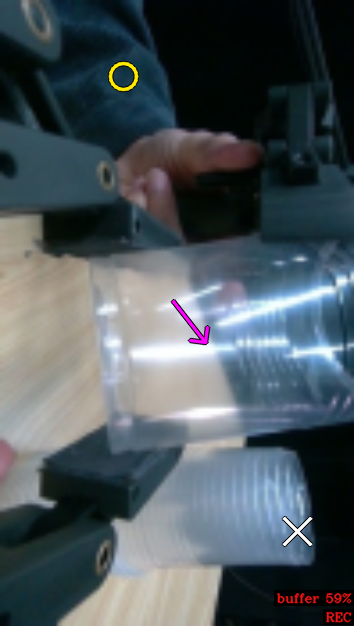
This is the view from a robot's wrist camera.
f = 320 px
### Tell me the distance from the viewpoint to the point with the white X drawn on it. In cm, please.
13.9 cm.

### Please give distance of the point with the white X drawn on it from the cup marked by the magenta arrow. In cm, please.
12.0 cm.

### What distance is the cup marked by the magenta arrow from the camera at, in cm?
7.3 cm.

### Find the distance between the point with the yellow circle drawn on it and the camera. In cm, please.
24.3 cm.

